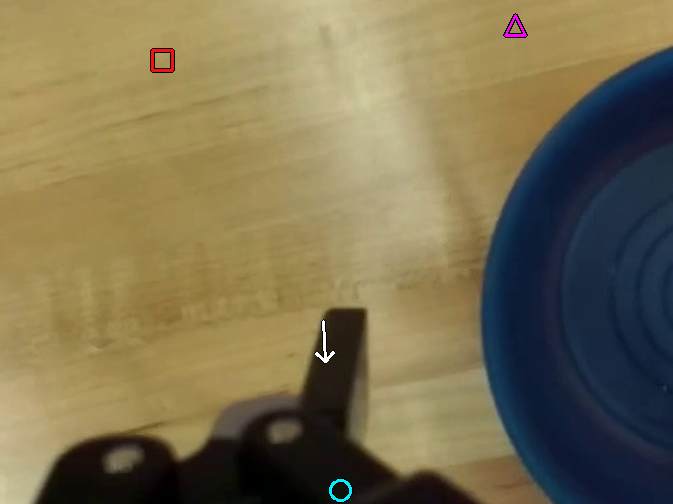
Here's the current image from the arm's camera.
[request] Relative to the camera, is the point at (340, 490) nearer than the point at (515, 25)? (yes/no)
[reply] Yes.
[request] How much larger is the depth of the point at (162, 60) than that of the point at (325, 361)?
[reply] Approximately 5.0 inches.
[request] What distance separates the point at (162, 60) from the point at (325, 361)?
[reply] Approximately 6.0 inches.
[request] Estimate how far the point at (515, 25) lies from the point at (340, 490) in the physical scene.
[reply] Approximately 6.8 inches.
